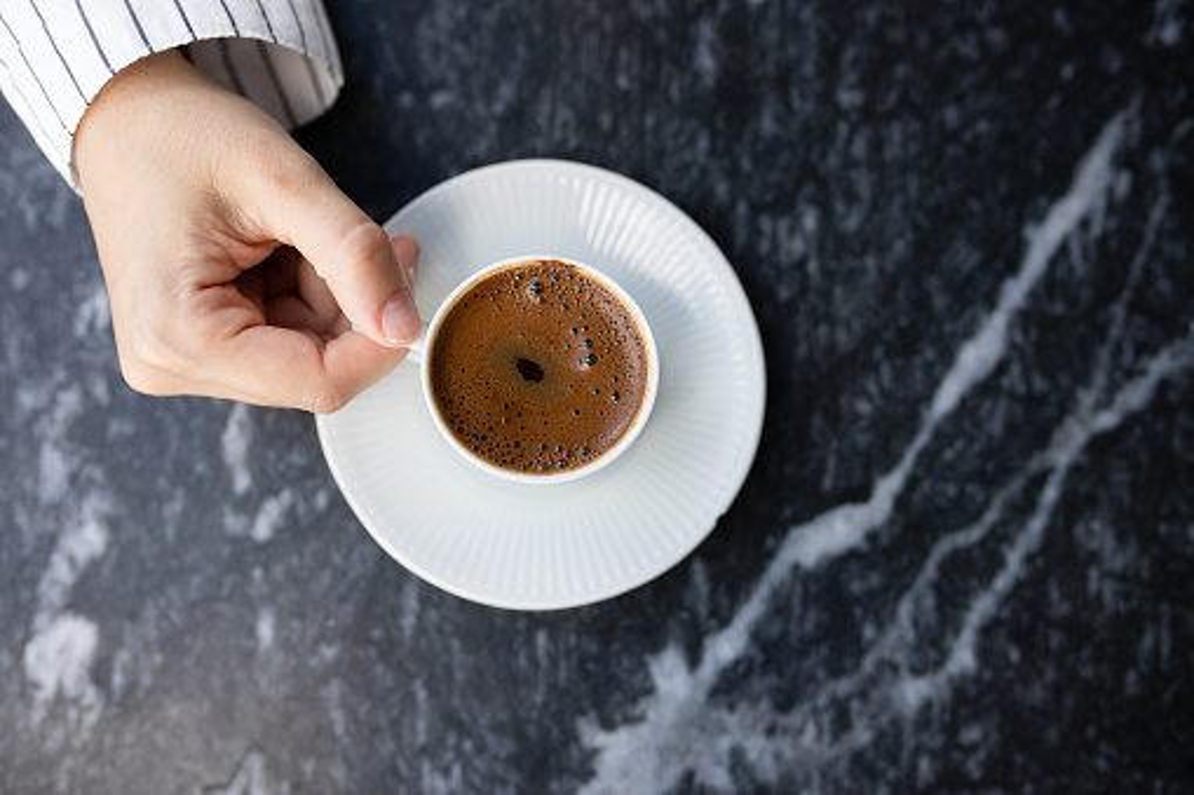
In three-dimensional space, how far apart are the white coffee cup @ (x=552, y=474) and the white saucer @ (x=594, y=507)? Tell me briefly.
~0.021 meters

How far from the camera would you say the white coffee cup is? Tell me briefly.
0.356 meters.

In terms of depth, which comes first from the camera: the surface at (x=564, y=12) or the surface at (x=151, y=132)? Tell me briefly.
The surface at (x=151, y=132), it seems.

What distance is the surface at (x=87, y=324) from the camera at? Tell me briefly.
About 0.401 meters.

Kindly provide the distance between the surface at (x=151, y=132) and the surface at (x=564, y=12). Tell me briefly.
roughly 0.140 meters

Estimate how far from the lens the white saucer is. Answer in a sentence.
The white saucer sits about 0.369 meters away.

